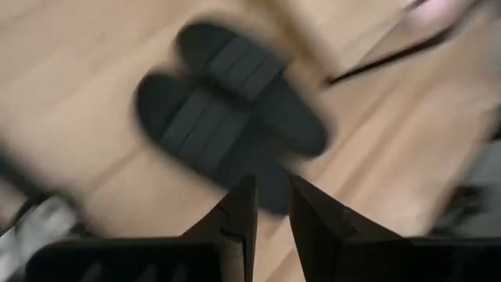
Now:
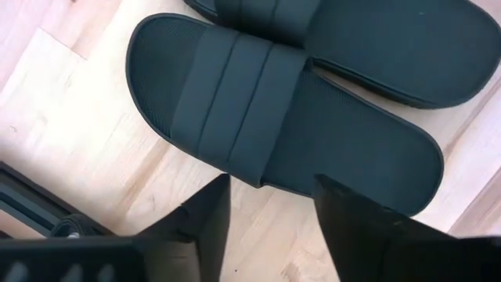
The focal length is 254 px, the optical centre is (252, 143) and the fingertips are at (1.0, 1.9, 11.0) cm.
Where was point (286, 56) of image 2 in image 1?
[237, 114]
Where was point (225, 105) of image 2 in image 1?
[199, 131]
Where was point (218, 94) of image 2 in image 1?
[197, 124]
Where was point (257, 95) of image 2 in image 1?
[219, 130]
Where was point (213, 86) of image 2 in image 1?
[194, 120]
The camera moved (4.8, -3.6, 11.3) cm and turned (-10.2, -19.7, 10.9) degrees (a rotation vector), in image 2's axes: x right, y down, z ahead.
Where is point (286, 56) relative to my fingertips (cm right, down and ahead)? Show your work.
In image 1: (237, 114)
Lens distortion: small
Without the rotation = (237, 114) rotated by (10.2, 19.7, -10.9) degrees = (317, 60)
Parallax in x = 317 - 286 = 31 px
Pixels from centre = 317 - 252 = 65 px
Depth = (focal length * move right - pixels from centre * move ahead) / parallax = (254 * 4.8 - 65 * 11.3) / 31 = (1219.2 - 734.5) / 31 = 484.7 / 31 = 15.6 cm
Right of the camera = (x - centre x) * depth / focal length = (286 - 252) * 15.6 / 254 = 2.1 cm
Down from the camera = (y - centre y) * depth / focal length = (56 - 143) * 15.6 / 254 = -5.3 cm
Offset = (right, down, depth) - fingertips = (2.1, -5.3, 15.6) - (1.0, 1.9, 11.0) = (1.1, -7.2, 4.6) cm
Would the fingertips close on that exact spot? no
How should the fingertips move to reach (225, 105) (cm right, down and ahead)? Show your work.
In image 1: (199, 131)
Lens distortion: small
Without the rotation = (199, 131) rotated by (10.2, 19.7, -10.9) degrees = (281, 87)
Parallax in x = 281 - 225 = 56 px
Pixels from centre = 281 - 252 = 29 px
Depth = (focal length * move right - pixels from centre * move ahead) / parallax = (254 * 4.8 - 29 * 11.3) / 56 = (1219.2 - 327.7) / 56 = 891.5 / 56 = 15.9 cm
Right of the camera = (x - centre x) * depth / focal length = (225 - 252) * 15.9 / 254 = -1.7 cm
Down from the camera = (y - centre y) * depth / focal length = (105 - 143) * 15.9 / 254 = -2.4 cm
Offset = (right, down, depth) - fingertips = (-1.7, -2.4, 15.9) - (1.0, 1.9, 11.0) = (-2.7, -4.3, 4.9) cm
Would the fingertips close on that exact spot? no
